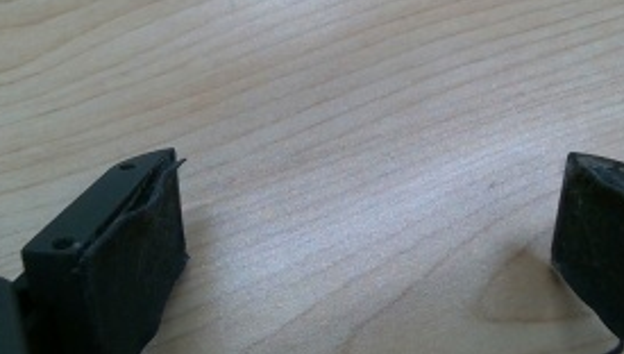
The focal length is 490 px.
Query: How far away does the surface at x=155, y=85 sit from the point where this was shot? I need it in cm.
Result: Around 12.3 cm.
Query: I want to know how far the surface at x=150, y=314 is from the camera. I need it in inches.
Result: It's 3.0 in away.
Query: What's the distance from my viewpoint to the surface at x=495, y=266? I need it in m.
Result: Estimated at 0.103 m.
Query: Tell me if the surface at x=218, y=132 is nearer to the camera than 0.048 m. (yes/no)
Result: No.
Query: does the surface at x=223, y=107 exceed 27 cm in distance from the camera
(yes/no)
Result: No.
